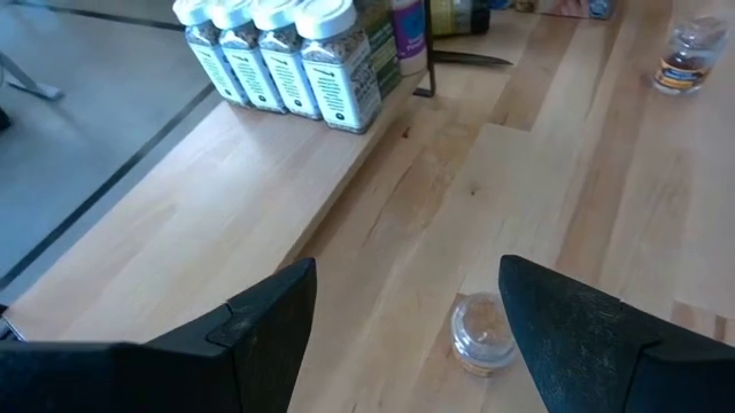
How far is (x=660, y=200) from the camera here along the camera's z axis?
28.8cm

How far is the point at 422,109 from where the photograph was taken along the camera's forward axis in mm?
405

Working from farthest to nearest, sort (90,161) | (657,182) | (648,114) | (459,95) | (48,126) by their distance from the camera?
(48,126), (90,161), (459,95), (648,114), (657,182)

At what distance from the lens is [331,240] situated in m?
0.330

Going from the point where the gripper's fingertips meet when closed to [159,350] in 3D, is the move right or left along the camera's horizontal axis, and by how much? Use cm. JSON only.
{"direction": "left", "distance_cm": 3.4}

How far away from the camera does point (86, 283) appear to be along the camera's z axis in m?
0.300

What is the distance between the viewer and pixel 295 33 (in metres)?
0.297

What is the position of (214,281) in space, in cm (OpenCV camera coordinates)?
(-11.6, 5.4, 27.6)

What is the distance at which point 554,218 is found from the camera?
29.8 centimetres

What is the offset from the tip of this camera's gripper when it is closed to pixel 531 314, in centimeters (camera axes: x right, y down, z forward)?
(2.8, 0.6, -2.1)

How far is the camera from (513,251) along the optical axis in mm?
289

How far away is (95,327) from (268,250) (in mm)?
139

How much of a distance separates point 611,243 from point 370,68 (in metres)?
0.233

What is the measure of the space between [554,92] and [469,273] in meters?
0.224

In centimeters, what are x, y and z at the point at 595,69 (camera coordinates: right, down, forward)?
(23.6, -14.7, 38.6)

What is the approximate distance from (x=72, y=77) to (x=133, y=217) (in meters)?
2.953

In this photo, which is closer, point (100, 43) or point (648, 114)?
point (648, 114)

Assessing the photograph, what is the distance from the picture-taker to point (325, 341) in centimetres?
27.8

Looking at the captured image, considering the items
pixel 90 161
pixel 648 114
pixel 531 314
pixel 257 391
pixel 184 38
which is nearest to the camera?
pixel 257 391

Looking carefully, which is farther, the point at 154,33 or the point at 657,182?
the point at 154,33

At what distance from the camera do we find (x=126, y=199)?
13.86 inches

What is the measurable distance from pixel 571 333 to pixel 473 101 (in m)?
0.359

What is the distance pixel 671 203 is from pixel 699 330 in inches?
3.92

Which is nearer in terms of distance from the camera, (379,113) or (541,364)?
(541,364)

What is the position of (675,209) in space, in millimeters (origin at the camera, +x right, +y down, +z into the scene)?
(234, 0, 282)

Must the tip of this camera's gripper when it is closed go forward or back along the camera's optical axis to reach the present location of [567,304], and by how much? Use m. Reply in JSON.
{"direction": "back", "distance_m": 0.035}

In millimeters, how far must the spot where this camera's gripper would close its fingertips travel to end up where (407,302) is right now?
182
